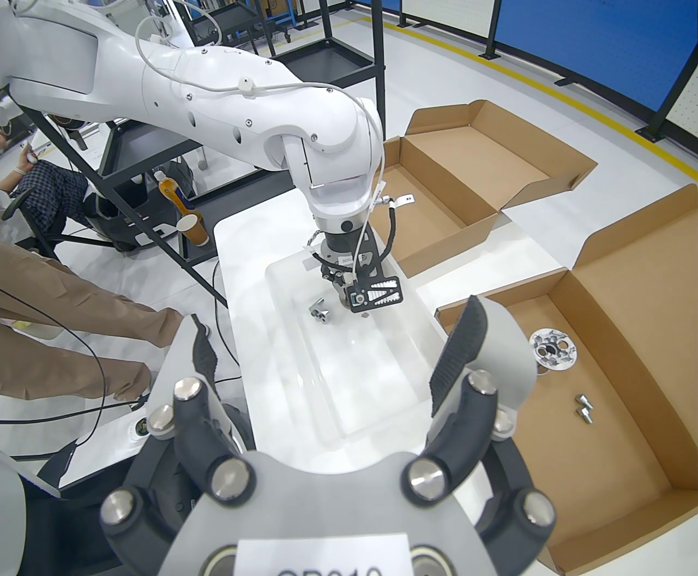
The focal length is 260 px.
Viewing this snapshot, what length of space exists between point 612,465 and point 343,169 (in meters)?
0.48

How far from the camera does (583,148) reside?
4.374 ft

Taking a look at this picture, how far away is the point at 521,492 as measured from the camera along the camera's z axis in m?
0.06

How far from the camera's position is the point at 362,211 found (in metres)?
0.31

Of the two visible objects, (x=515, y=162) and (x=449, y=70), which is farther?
(x=449, y=70)

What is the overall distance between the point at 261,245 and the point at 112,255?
173.8 cm

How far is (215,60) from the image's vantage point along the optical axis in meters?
0.22

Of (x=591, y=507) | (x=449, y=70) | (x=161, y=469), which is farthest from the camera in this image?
(x=449, y=70)

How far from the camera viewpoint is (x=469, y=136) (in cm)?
60.4

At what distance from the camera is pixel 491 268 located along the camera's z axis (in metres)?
0.46

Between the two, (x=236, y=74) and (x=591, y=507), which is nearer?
(x=236, y=74)

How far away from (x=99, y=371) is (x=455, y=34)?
3446 millimetres

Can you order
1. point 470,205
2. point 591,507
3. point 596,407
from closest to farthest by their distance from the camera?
point 591,507 < point 596,407 < point 470,205

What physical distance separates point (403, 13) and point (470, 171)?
10.959 feet

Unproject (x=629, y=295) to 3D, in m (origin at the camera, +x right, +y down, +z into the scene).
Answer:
(0.373, 0.013, 0.319)

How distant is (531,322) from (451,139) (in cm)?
43.9

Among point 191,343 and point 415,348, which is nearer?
point 191,343

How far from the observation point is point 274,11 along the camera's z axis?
111.48 inches

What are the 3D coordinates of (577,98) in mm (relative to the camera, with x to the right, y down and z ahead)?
(1472, -1183, 1506)

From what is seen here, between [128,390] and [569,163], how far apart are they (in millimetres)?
1519

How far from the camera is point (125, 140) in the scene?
2.555 feet

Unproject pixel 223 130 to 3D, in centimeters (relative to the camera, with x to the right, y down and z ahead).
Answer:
(-11.6, -14.7, 24.3)

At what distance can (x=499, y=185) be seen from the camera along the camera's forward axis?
1.602 feet
